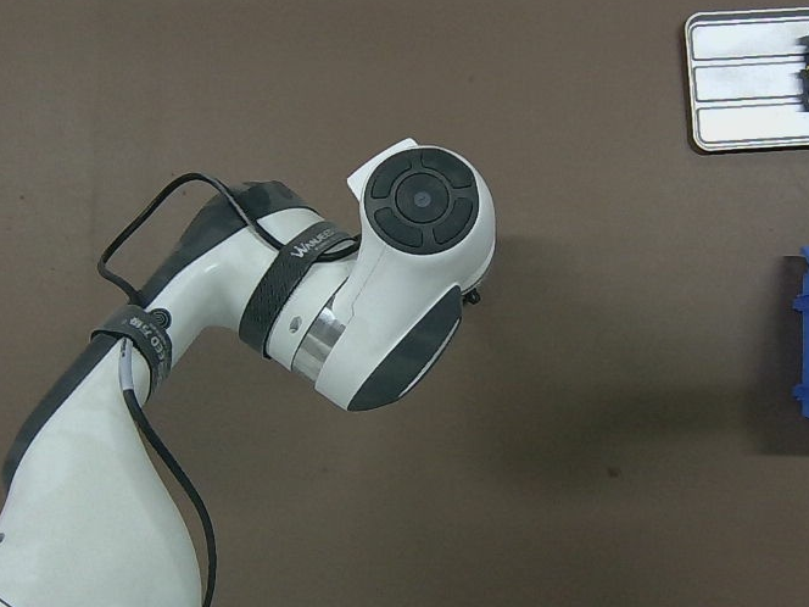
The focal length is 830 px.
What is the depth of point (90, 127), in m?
0.86
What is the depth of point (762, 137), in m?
0.87
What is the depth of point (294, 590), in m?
0.82
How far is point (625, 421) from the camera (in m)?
0.84
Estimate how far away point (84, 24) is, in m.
0.88
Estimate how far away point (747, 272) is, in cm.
85.2
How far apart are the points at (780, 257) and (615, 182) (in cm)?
18.4
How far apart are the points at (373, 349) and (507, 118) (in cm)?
43.0
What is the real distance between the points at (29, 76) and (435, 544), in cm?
64.1
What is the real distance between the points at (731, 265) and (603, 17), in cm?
29.2
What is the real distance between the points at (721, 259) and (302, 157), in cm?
44.4
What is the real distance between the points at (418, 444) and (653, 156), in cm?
38.4
